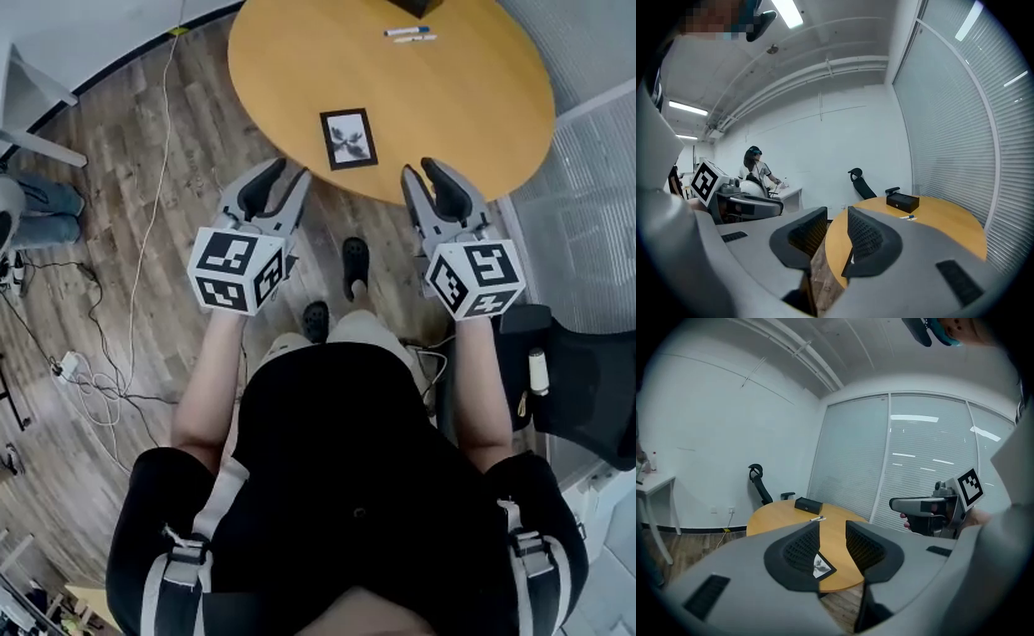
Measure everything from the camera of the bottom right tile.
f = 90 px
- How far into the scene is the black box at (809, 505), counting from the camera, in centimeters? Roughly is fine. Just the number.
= 88
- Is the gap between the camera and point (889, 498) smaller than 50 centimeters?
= nope
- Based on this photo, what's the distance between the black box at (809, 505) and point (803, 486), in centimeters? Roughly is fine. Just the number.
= 96
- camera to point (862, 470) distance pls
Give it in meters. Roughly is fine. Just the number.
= 1.20
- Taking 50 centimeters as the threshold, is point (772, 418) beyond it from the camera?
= yep
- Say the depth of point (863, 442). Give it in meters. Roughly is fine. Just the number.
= 1.22
